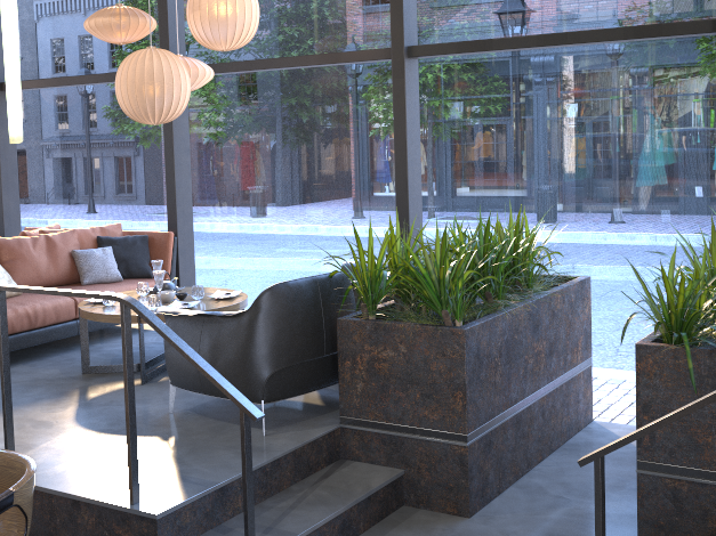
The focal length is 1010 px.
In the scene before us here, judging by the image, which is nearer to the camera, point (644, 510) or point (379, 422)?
point (644, 510)

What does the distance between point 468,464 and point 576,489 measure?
0.72m

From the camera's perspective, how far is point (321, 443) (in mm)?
5033

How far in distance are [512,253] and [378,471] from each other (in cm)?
153

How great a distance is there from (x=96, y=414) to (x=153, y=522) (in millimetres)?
1557

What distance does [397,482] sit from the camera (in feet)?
16.4

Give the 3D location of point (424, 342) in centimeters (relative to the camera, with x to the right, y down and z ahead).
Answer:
(31, 35, 487)

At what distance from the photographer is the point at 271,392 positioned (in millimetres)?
5006

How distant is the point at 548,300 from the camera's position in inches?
224

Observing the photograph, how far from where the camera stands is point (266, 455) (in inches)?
185

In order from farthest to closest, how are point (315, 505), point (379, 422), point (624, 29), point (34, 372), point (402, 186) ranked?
point (402, 186), point (34, 372), point (624, 29), point (379, 422), point (315, 505)

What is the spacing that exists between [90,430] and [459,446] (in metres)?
1.86

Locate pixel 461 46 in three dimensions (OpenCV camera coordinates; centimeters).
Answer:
(68, -145, 658)

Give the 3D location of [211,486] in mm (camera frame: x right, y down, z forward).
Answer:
(-618, 920, 4300)

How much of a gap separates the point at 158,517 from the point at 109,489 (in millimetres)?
388

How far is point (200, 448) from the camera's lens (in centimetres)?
481

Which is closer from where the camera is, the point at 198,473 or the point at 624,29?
the point at 198,473

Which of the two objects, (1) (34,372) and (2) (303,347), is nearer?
(2) (303,347)

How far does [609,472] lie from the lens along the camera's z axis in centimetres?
547

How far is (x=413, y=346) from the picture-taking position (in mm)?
4901

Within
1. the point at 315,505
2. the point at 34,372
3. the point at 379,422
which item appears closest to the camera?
the point at 315,505

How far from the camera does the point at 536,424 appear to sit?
5.58m

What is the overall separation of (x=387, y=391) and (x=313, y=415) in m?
0.53
